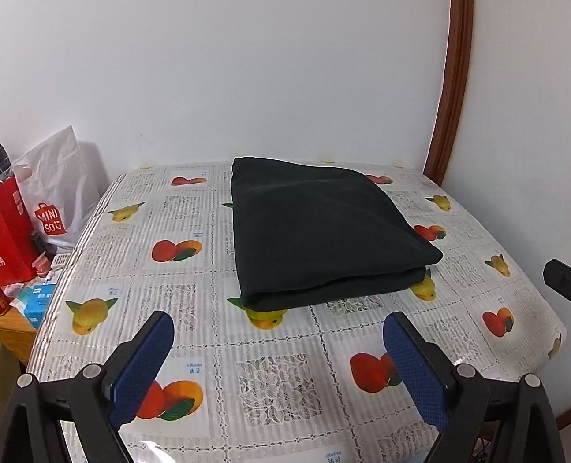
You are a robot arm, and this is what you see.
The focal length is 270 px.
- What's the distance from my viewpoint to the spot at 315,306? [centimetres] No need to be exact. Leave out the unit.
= 34
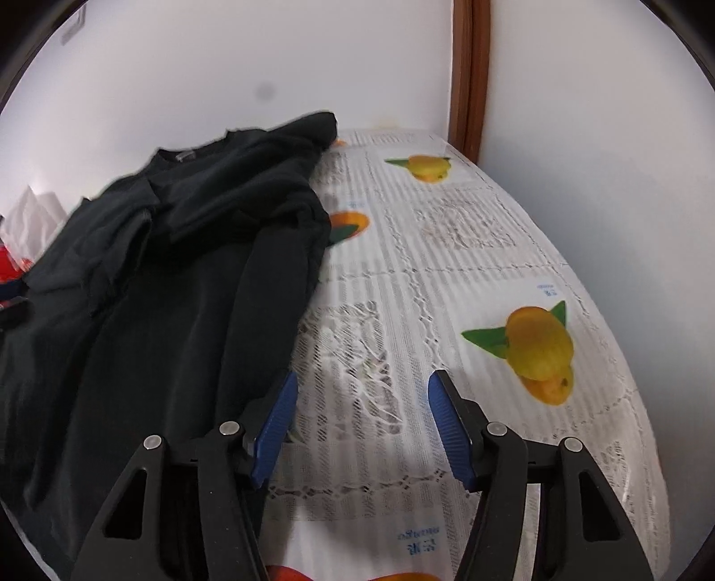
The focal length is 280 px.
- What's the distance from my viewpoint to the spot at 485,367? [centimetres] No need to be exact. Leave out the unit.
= 14
